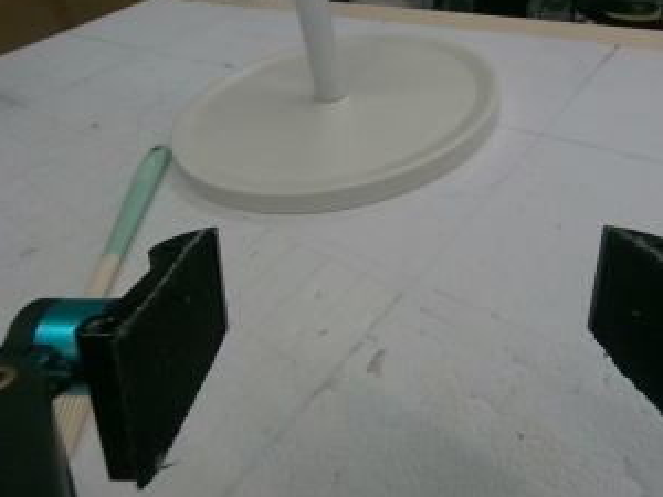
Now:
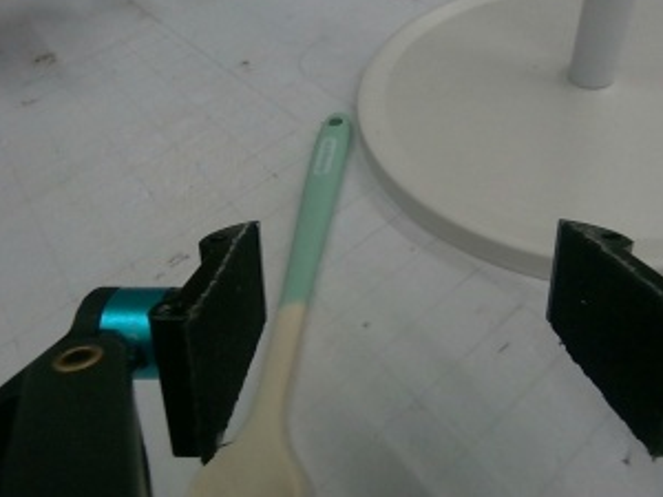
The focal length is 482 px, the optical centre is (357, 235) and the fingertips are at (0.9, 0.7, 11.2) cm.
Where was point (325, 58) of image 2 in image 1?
[158, 113]
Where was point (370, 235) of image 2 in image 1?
[174, 212]
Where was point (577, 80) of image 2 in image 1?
[321, 98]
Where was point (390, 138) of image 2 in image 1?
[189, 149]
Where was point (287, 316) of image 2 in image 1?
[105, 263]
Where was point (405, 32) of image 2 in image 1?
[213, 86]
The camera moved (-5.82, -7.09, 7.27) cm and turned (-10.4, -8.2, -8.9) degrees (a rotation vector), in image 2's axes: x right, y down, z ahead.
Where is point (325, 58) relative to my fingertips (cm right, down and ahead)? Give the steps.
Match in image 1: (158, 113)
Lens distortion: small
Corrected for the turn = (158, 113) rotated by (10.4, 8.2, 8.9) degrees = (252, -3)
Parallax in x = 252 - 325 = -73 px
Pixels from centre = 252 - 357 = -105 px
Depth = (focal length × move right - pixels from centre × move ahead) / parallax = (482 × (-5.82) - (-105) × 7.27) / (-73) = (-2805.24 - (-763.35)) / (-73) = -2041.89 / (-73) = 28.0 cm
Right of the camera = (x - centre x) × depth / focal length = (325 - 357) × 28.0 / 482 = -1.9 cm
Down from the camera = (y - centre y) × depth / focal length = (58 - 235) × 28.0 / 482 = -10.3 cm
Offset = (right, down, depth) - fingertips = (-1.9, -10.3, 28.0) - (0.9, 0.7, 11.2) = (-2.8, -11.0, 16.8) cm
Is that point where the fingertips would close? no
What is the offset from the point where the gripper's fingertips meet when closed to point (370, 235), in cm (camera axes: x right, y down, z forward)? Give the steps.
Match in image 1: (174, 212)
Lens distortion: small
Corrected for the turn = (174, 212) rotated by (10.4, 8.2, 8.9) degrees = (257, 103)
Parallax in y = 103 - 235 = -132 px
Pixels from centre = 103 - 235 = -132 px
Depth = (focal length × move down - pixels from centre × move ahead) / parallax = (482 × (-7.09) - (-132) × 7.27) / (-132) = (-3417.38 - (-959.64)) / (-132) = -2457.74 / (-132) = 18.6 cm
Right of the camera = (x - centre x) × depth / focal length = (370 - 357) × 18.6 / 482 = 0.5 cm
Down from the camera = (y - centre y) × depth / focal length = (235 - 235) × 18.6 / 482 = 0.0 cm
Offset = (right, down, depth) - fingertips = (0.5, 0.0, 18.6) - (0.9, 0.7, 11.2) = (-0.4, -0.7, 7.4) cm
Is that point where the fingertips would close? no
